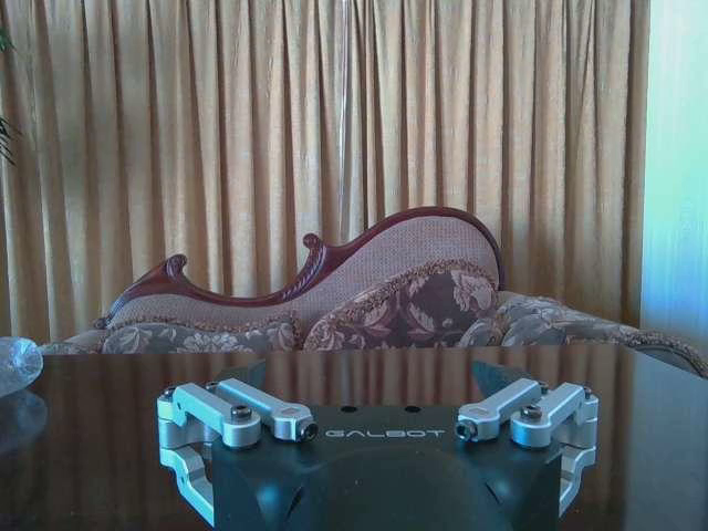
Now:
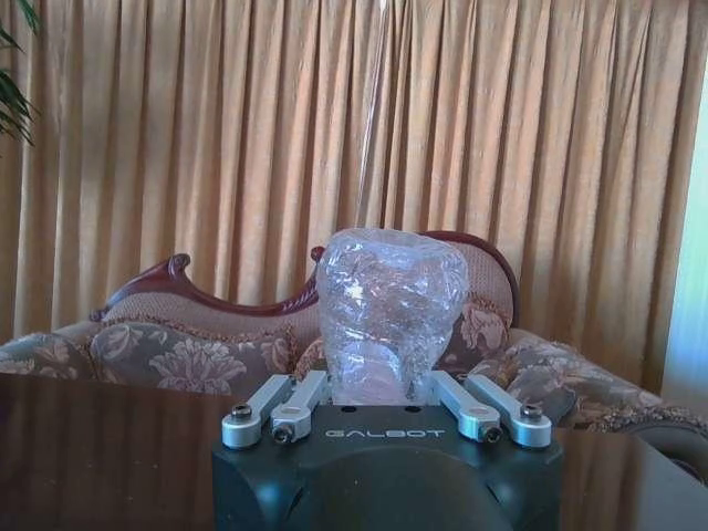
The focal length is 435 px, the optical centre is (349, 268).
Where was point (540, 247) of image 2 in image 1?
[516, 214]
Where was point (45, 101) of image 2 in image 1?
[19, 119]
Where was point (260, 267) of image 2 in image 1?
[252, 261]
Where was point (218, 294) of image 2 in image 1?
[215, 292]
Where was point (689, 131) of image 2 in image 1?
[641, 93]
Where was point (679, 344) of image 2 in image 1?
[652, 289]
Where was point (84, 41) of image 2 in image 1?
[51, 56]
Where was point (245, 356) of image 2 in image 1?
[253, 343]
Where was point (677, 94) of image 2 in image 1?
[627, 59]
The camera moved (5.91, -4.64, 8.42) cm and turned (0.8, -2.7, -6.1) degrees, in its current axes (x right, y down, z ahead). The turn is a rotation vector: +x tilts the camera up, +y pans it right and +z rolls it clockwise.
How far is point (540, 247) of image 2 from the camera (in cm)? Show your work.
Match in image 1: (516, 214)
Lens distortion: small
Corrected for the turn = (516, 214) rotated by (-0.8, 2.7, 6.1) degrees = (544, 239)
Shift in y = 239 - 247 = -8 px, too small to triangulate
Depth ~ 227.7 cm
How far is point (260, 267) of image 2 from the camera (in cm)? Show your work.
Match in image 1: (252, 261)
Lens distortion: small
Corrected for the turn = (252, 261) rotated by (-0.8, 2.7, 6.1) degrees = (274, 258)
Shift in x = 274 - 260 = 14 px
Pixels from centre = 274 - 349 = -75 px
Depth = (focal length * move right - pixels from centre * move ahead) / shift = (435 * 5.91 - (-75) * 8.42) / 14 = (2570.85 - (-631.5)) / 14 = 3202.35 / 14 = 228.7 cm
